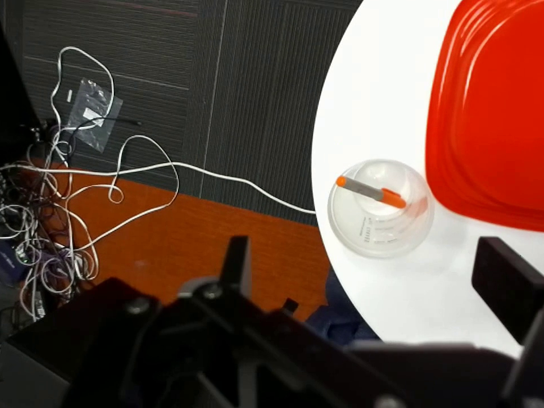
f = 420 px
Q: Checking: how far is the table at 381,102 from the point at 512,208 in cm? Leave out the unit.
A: 17.6
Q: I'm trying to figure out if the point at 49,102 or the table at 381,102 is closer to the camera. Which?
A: table at 381,102
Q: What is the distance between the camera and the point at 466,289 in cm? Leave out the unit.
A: 47.0
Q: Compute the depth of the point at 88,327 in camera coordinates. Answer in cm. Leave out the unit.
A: 123.4
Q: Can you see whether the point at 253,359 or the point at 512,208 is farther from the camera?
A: point at 512,208
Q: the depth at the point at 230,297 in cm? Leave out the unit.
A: 11.4
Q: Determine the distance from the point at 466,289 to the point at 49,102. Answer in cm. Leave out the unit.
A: 145.1
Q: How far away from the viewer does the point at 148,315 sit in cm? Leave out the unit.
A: 10.4
